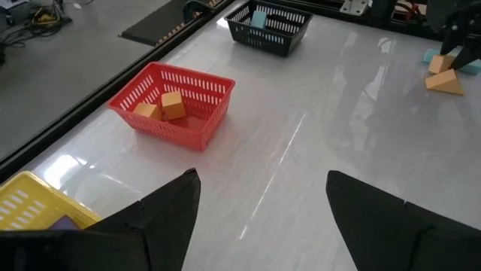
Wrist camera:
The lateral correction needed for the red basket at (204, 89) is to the left.
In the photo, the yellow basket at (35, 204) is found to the left of the gripper.
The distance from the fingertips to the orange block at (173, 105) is 29.4 centimetres.
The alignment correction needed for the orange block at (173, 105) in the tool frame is 11.7 centimetres to the left and 2.4 centimetres down.
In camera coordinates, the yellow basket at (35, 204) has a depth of 27.8 centimetres.
